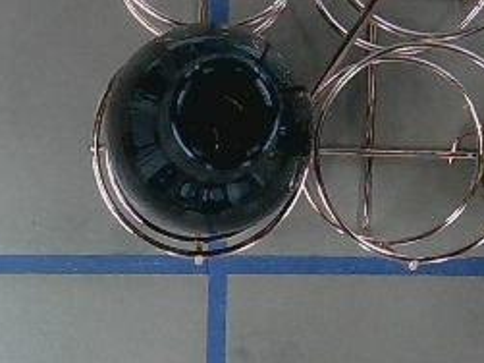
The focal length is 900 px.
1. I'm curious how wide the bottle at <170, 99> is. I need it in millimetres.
67 mm wide.
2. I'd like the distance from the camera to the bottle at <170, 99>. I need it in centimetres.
The camera is 28.4 cm from the bottle at <170, 99>.
